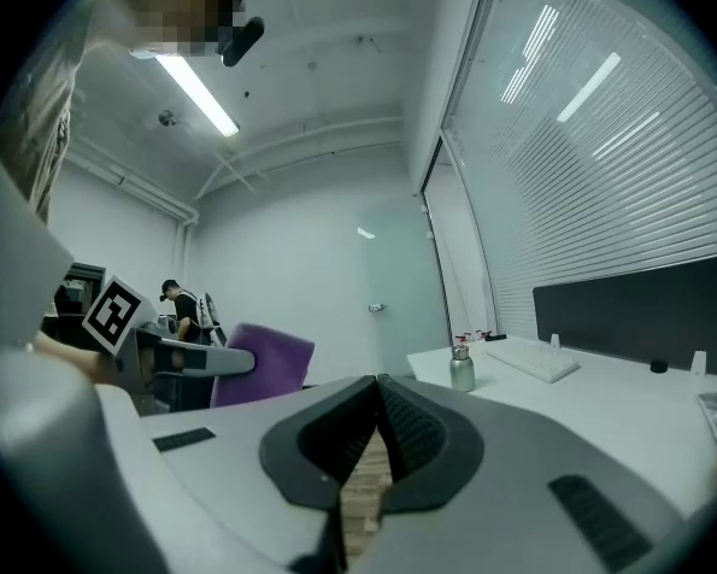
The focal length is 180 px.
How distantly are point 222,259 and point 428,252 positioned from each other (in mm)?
3073

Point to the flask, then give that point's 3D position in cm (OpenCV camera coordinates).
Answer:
[462,370], at (29.7, 24.5, 45.2)

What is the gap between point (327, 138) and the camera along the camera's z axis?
2260 mm

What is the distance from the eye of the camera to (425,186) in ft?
6.599

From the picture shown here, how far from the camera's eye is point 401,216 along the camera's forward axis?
220.9cm

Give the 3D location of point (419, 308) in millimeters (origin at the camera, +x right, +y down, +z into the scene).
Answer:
(727, 252, 2077)

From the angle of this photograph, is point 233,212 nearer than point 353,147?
No

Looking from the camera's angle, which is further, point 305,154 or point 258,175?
point 258,175

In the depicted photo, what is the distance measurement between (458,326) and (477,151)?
1.922 m

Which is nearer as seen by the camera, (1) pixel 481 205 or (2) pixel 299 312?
(1) pixel 481 205

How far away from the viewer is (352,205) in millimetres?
2375

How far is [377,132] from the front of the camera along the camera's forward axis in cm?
221.1

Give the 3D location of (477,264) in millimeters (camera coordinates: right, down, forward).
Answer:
(1623, -309, 2185)

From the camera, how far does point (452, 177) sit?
2387mm

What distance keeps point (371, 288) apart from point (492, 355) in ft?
5.504

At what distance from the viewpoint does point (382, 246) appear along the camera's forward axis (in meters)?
2.232

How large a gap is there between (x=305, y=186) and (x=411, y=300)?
7.437 feet

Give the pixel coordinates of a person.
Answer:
(183, 312)

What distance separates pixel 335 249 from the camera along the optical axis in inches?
92.48
